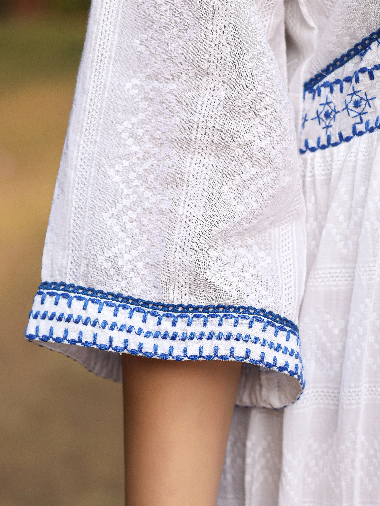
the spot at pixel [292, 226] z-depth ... 57.6 cm
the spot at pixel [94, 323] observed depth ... 53.2 cm
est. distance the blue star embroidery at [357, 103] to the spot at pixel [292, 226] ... 10.3 cm
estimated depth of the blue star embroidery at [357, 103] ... 59.6 cm
